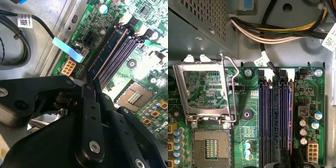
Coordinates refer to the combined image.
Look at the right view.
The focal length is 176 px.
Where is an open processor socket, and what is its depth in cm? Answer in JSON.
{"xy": [212, 148], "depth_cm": 18.4}
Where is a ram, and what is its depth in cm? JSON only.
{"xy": [291, 119], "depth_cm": 17.1}
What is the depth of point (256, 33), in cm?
17.1
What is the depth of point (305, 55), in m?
0.189
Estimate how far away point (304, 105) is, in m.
0.179
